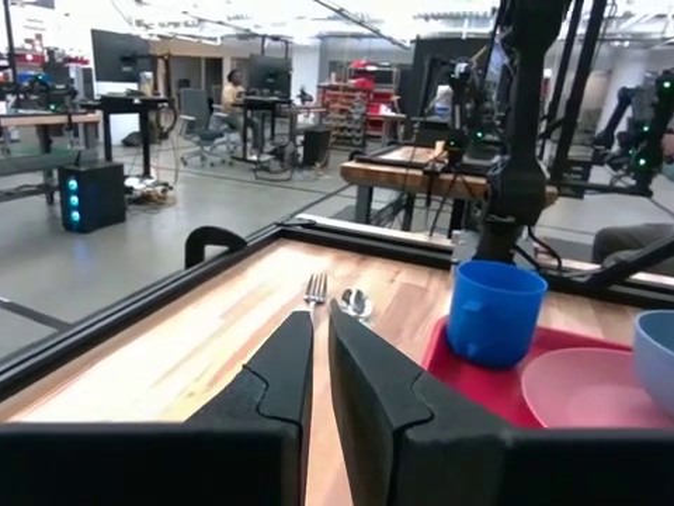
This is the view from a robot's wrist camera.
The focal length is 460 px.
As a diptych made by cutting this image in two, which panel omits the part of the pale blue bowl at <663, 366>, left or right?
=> Left
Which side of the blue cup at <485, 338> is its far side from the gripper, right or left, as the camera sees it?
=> Right
